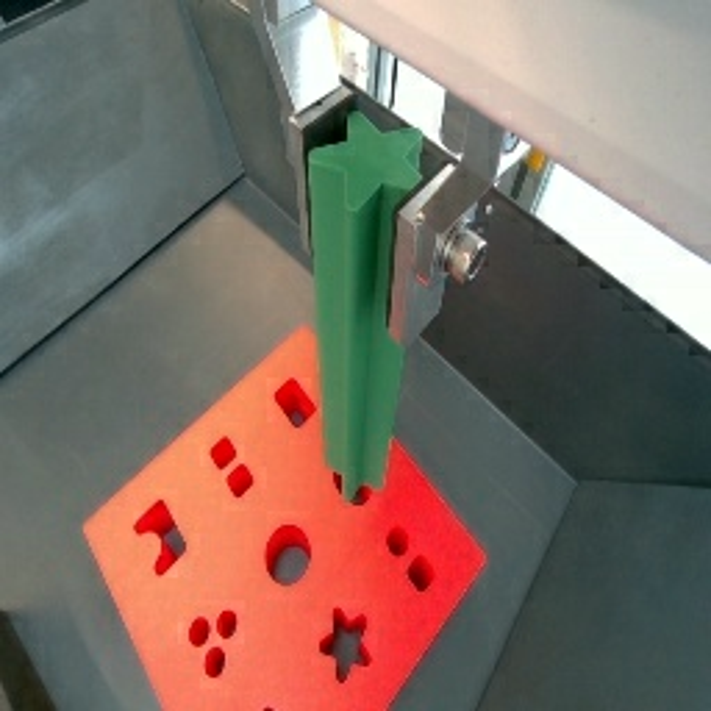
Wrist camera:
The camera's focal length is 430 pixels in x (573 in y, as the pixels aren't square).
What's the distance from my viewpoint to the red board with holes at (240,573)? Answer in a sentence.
The red board with holes at (240,573) lies at roughly 33.3 centimetres from the camera.

